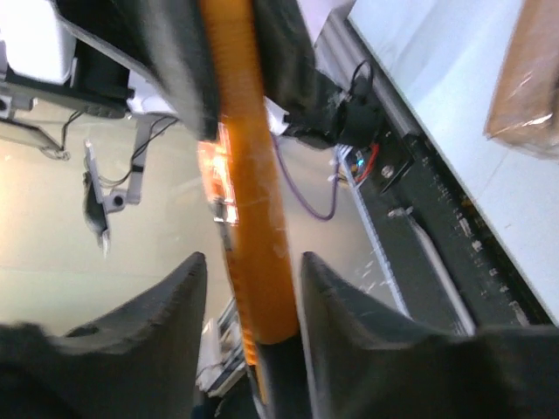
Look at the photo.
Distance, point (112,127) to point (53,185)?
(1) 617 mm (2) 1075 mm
1

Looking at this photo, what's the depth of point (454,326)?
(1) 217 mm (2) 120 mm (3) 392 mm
3

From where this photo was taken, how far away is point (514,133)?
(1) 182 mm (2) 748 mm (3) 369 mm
1

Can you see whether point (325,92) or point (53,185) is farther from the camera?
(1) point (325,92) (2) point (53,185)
2

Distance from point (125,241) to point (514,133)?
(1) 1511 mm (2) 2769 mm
1

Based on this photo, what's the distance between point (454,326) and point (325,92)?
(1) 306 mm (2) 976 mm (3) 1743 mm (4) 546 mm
1

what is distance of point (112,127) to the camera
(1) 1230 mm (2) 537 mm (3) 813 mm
3

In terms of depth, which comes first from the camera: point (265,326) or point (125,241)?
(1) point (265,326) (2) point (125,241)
1

